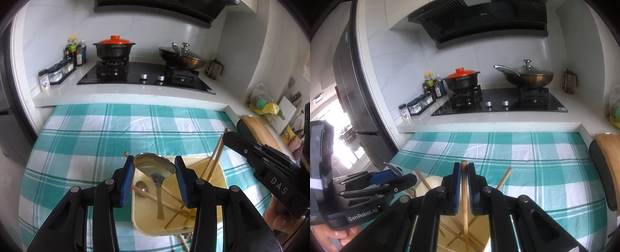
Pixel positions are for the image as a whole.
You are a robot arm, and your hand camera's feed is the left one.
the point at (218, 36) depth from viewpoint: 0.728 metres
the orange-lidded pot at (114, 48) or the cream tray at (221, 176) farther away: The orange-lidded pot
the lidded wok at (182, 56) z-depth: 0.526 metres
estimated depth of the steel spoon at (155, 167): 0.108 metres
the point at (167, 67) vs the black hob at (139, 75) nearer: The black hob at (139, 75)
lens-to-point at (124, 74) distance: 0.590 metres
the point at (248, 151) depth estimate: 0.096 metres
